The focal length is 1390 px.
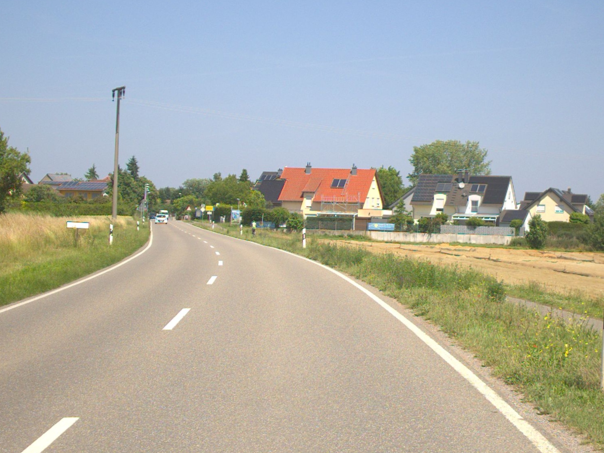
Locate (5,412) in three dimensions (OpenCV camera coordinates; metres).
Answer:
(-2.31, 1.44, 10.89)

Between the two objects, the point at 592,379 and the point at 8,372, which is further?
the point at 8,372

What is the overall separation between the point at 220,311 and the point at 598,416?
12.2 m

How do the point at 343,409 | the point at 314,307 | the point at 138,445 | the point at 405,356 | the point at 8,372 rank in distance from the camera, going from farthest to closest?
1. the point at 314,307
2. the point at 405,356
3. the point at 8,372
4. the point at 343,409
5. the point at 138,445

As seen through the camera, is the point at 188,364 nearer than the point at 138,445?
No

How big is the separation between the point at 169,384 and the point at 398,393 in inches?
83.0

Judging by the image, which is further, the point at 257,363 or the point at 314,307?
the point at 314,307

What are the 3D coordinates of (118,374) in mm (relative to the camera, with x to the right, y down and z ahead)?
(-1746, 1401, 13294)

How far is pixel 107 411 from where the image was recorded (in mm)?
10858

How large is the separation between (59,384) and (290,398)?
2.33 meters

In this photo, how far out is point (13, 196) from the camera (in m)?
76.1

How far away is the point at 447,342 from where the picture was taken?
644 inches

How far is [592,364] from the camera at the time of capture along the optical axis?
13283mm

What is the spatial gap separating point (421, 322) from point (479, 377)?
263 inches

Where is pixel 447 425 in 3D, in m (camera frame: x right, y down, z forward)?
(1.05, 1.43, 10.07)

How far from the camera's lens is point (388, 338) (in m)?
17.1

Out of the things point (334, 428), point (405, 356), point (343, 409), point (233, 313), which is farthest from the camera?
point (233, 313)

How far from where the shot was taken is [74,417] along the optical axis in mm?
10560

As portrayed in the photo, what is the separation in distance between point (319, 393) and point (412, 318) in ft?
27.1

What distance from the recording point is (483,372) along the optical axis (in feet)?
43.6

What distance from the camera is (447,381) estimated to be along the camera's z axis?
12.7 meters

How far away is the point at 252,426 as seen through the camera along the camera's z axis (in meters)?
10.1

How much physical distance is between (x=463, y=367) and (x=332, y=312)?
7.97 metres
